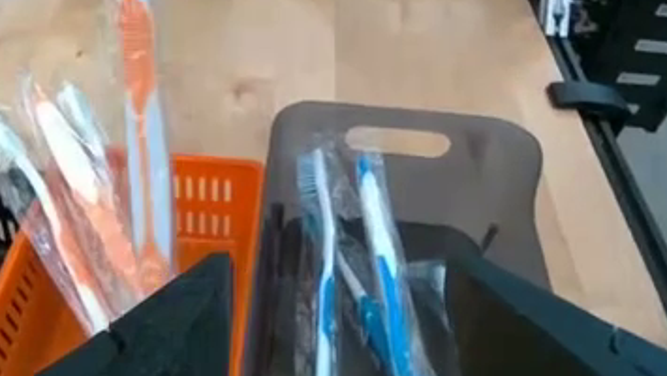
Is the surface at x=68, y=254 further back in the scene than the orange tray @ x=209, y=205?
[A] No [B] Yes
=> A
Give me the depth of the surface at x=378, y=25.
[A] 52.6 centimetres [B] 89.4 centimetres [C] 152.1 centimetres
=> A
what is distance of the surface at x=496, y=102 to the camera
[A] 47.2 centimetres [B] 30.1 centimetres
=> A
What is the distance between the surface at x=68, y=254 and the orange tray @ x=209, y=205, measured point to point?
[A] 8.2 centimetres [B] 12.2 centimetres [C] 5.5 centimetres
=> A
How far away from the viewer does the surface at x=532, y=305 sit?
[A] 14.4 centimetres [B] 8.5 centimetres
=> B
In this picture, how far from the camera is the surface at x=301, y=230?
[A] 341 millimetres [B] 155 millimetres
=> A
